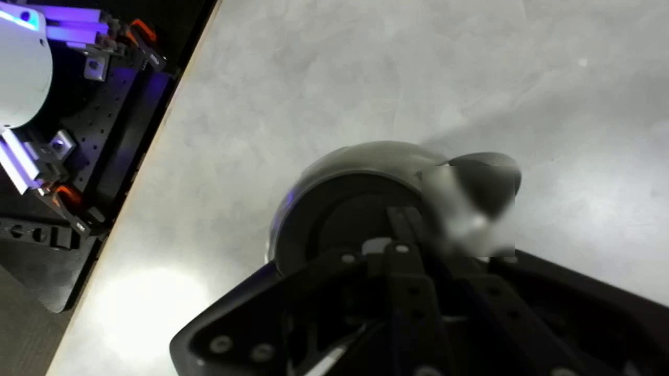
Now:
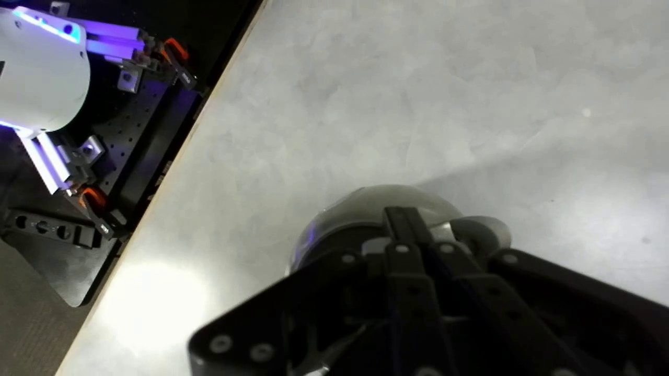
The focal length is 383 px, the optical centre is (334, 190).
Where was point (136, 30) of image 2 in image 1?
[97, 12]
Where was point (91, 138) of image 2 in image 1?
[60, 132]
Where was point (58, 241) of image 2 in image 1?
[34, 245]
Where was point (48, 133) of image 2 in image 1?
[13, 130]
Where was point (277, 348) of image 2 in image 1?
on the gripper
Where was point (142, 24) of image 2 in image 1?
[106, 7]
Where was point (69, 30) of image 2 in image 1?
[26, 17]
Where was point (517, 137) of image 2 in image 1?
[510, 95]
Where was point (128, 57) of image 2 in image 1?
[92, 42]
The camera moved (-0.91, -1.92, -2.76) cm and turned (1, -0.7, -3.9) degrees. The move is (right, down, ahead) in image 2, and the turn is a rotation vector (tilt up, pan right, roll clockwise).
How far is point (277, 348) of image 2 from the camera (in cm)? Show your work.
Match in image 1: it moves with the camera, so can't triangulate
Depth: about 8.7 cm
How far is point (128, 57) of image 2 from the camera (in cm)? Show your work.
Match in image 1: (92, 42)
Lens distortion: small
Corrected for the turn = (92, 42) rotated by (-1, 0.7, 3.9) degrees = (110, 35)
Disparity in y = 35 - 57 = -22 px
Pixels from centre = 35 - 190 = -155 px
Depth = (focal length * move down - pixels from centre * move ahead) / disparity = (383 * (-1.92) - (-155) * (-2.76)) / (-22) = (-735.36 - 427.8) / (-22) = -1163.16 / (-22) = 52.9 cm
